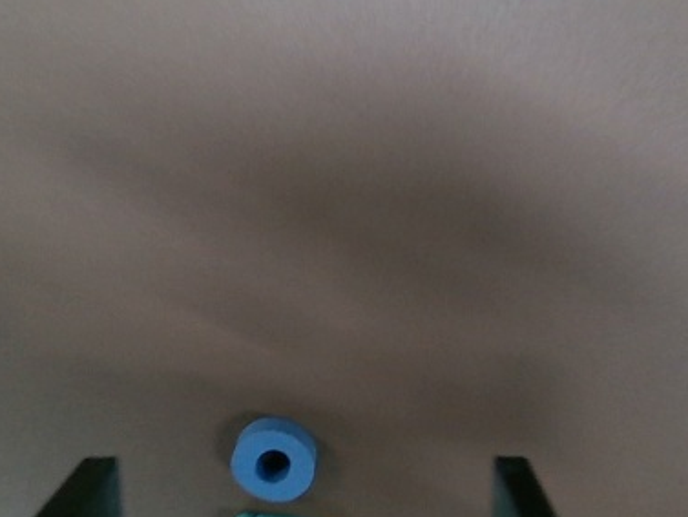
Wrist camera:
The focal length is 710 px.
### Which is the more faraway one, point (203, 391) or point (548, 165)? Use a full sentence.
Comparing point (203, 391) with point (548, 165), the object at greater depth is point (203, 391).

### Estimate the camera's range to point (90, 232). Use a full sentence.
Seen from the camera, point (90, 232) lies at a depth of 0.203 m.

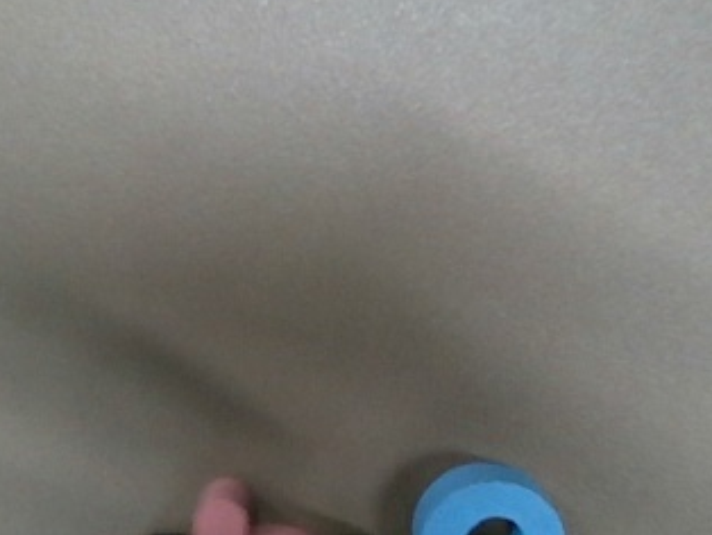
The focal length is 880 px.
### Estimate the camera's range to point (82, 422). Use a full sentence.
Seen from the camera, point (82, 422) lies at a depth of 0.148 m.

